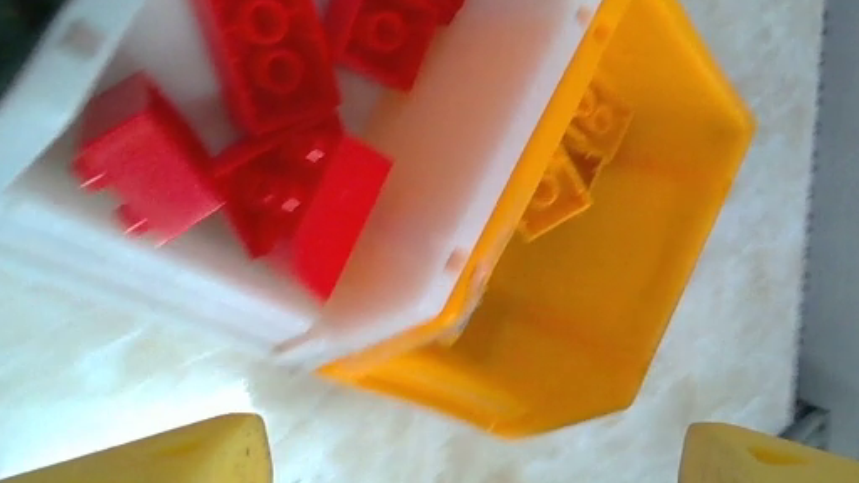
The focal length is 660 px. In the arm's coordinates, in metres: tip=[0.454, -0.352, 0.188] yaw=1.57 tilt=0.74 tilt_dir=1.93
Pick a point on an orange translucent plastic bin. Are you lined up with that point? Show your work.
Orange translucent plastic bin: at (618, 306)
Where the gripper would land if lowered vertically: (193, 260)
Error right in the picture ≈ 0.172 m
Error up in the picture ≈ -0.049 m
Picture right, in the arm's axes = (cos(yaw), sin(yaw)) = (cos(1.57), sin(1.57)) = (0.001, 1.000)
Picture up, in the arm's axes = (-sin(yaw), cos(yaw)) = (-1.000, 0.001)
Move = error right × picture right + error up × picture up = 0.172 × (0.001, 1.000) + (-0.049) × (-1.000, 0.001) = (0.049, 0.172) m
Target = tip + move = (0.454, -0.352) + (0.049, 0.172) = (0.503, -0.180) m
Distance to move = √(0.049² + 0.172²) = 0.179 m
Lined up (within 0.02 m)? 0.179 ≥ 0.02, so no
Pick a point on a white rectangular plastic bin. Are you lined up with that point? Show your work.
White rectangular plastic bin: at (468, 121)
Where the gripper would land if lowered vertically: (193, 260)
Error right in the picture ≈ 0.083 m
Error up in the picture ≈ 0.036 m
Picture right, in the arm's axes = (cos(yaw), sin(yaw)) = (cos(1.57), sin(1.57)) = (0.001, 1.000)
Picture up, in the arm's axes = (-sin(yaw), cos(yaw)) = (-1.000, 0.001)
Move = error right × picture right + error up × picture up = 0.083 × (0.001, 1.000) + 0.036 × (-1.000, 0.001) = (-0.036, 0.083) m
Target = tip + move = (0.454, -0.352) + (-0.036, 0.083) = (0.418, -0.269) m
Distance to move = √((-0.036)² + 0.083²) = 0.090 m
Lined up (within 0.02 m)? 0.090 ≥ 0.02, so no
